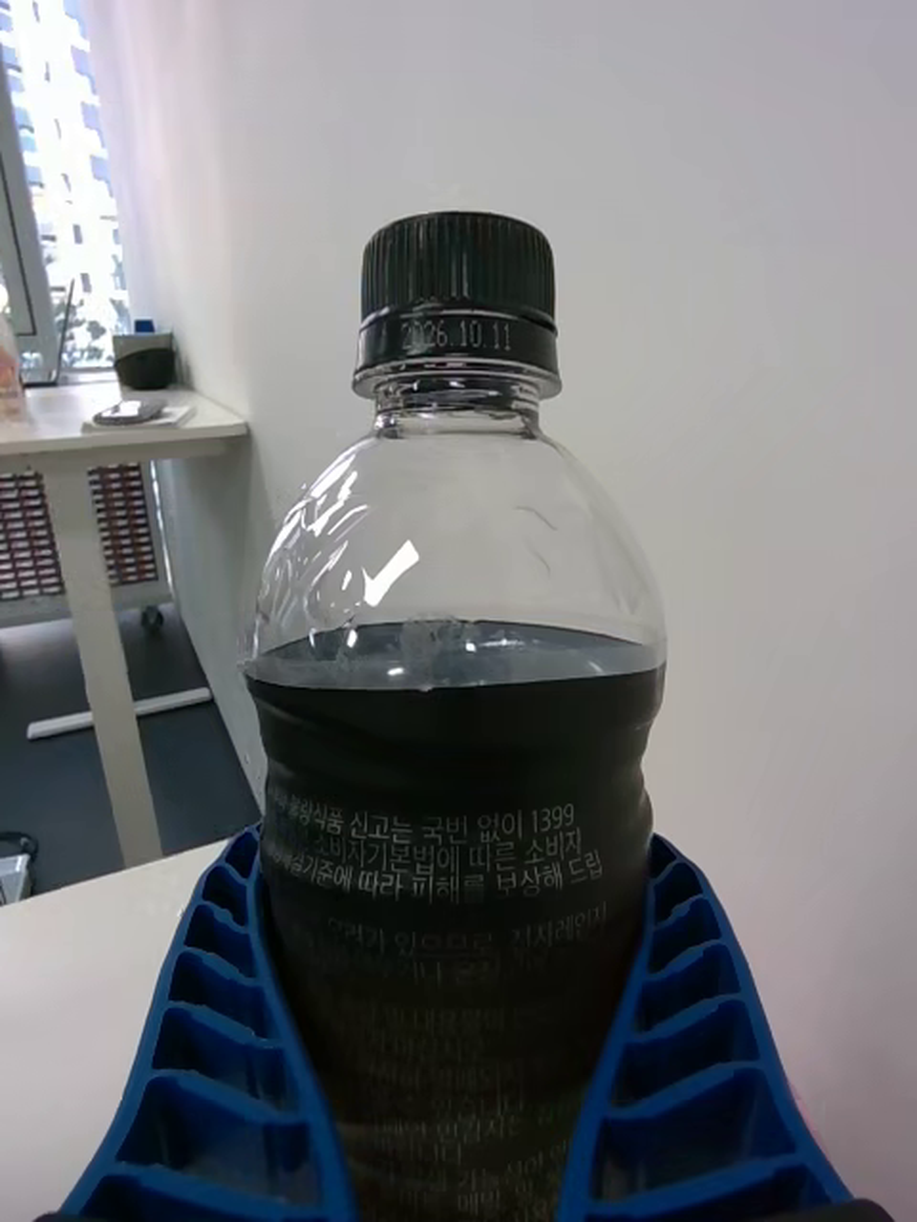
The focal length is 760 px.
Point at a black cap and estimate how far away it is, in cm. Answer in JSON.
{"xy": [434, 287], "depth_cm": 11.0}
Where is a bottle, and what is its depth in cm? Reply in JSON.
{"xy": [457, 680], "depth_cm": 9.5}
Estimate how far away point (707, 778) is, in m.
0.41
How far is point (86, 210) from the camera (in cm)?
296.9
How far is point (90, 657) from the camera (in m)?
1.42
